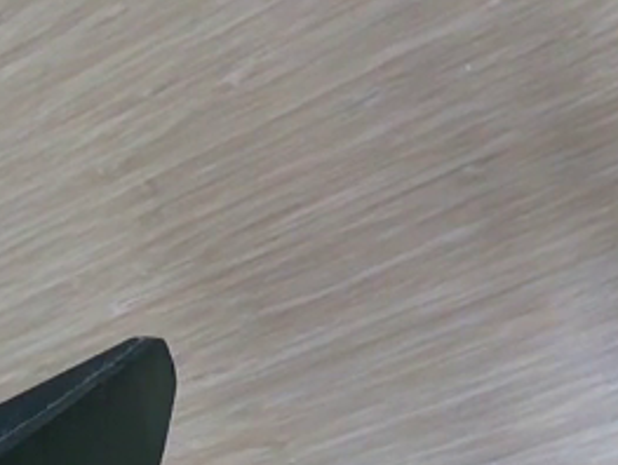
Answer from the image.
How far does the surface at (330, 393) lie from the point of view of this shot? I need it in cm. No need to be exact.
35
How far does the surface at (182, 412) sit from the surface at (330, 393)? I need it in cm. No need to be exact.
7
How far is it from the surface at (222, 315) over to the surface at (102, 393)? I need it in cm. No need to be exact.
24
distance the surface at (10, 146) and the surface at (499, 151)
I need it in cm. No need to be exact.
21
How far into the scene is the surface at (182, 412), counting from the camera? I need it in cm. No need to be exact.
37
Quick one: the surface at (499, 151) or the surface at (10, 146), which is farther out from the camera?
surface at (10, 146)
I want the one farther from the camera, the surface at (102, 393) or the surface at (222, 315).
surface at (222, 315)
